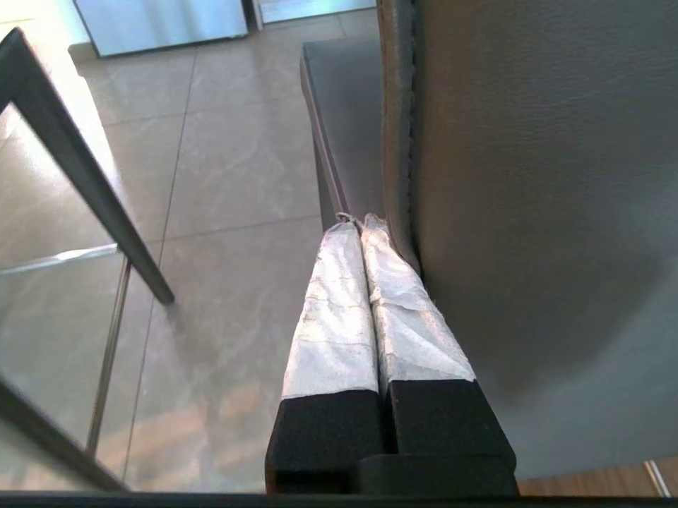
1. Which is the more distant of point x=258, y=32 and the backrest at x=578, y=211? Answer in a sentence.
Point x=258, y=32 lies farther out.
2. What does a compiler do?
A compiler translates source code into another form, often machine code that a computer can run.
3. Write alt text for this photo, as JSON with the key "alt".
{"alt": "A gripper beside a dark upholstered chair, seen from above a grey floor"}
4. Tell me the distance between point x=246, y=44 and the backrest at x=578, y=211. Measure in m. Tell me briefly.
About 2.08 m apart.
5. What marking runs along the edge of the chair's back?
A line of stitching
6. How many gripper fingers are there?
There are two gripper fingers.
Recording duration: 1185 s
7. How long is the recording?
1185 s
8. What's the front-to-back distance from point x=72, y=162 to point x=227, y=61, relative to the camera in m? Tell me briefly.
Close to 1.16 m.
